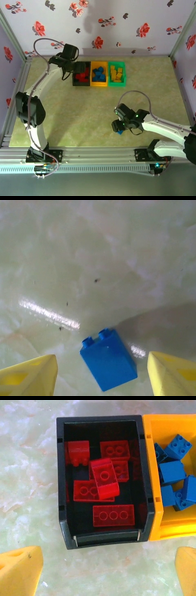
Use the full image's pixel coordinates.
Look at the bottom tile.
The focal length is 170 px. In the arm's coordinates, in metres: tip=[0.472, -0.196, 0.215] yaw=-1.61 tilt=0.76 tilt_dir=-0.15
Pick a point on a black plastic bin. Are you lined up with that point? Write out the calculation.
Black plastic bin: at (60, 472)
Spot straight below the gripper: (98, 537)
Offset right in the image ~ -0.051 m
Offset up in the image ~ 0.079 m
Image right, in the arm's axes = (cos(yaw), sin(yaw)) = (cos(-1.61), sin(-1.61)) = (-0.039, -0.999)
Image up, in the arm's axes = (-sin(yaw), cos(yaw)) = (0.999, -0.039)
Move = offset right * image right + offset up * image up = -0.051 * (-0.039, -0.999) + 0.079 * (0.999, -0.039) = (0.081, 0.048) m
New position = tip + move = (0.472, -0.196) + (0.081, 0.048) = (0.553, -0.148) m
Distance to move = sqrt(0.081**2 + 0.048**2) = 0.094 m
Lined up (within 0.02 m)? 0.094 >= 0.02, so no
